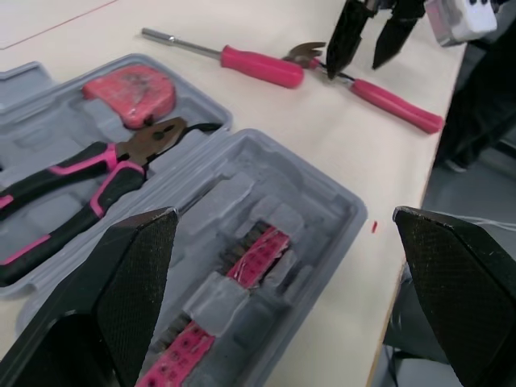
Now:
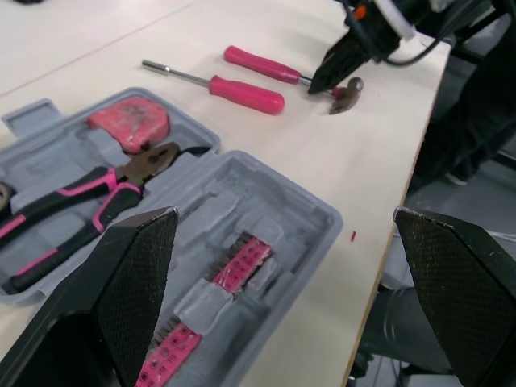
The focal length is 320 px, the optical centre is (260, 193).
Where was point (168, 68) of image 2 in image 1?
[172, 38]
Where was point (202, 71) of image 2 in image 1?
[212, 40]
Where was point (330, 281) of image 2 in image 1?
[352, 276]
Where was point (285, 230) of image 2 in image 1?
[305, 219]
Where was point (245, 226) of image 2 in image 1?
[261, 214]
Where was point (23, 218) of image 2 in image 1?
[11, 198]
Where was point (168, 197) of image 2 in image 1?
[175, 179]
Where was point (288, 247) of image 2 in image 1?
[307, 237]
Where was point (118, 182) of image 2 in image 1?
[118, 160]
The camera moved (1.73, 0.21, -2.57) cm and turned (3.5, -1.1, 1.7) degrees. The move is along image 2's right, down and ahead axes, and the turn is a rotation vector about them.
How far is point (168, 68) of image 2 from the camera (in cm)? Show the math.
Same point in image 1: (172, 38)
Lens distortion: small
With the camera's turn undone = (172, 38) rotated by (-3.5, 1.1, -1.7) degrees = (177, 65)
Shift in x = 177 - 168 = 9 px, too small to triangulate
Depth by eye ≈ 37.4 cm
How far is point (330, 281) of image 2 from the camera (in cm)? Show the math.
Same point in image 1: (352, 276)
Lens distortion: small
With the camera's turn undone = (352, 276) rotated by (-3.5, 1.1, -1.7) degrees = (363, 295)
Shift in x = 363 - 330 = 33 px
Pixels from centre = 363 - 260 = 103 px
Depth = (focal length · move right - pixels from centre · move ahead) / shift = (320 · 1.73 - 103 · (-2.57)) / 33 = (553.6 - (-264.71)) / 33 = 818.31 / 33 = 24.8 cm
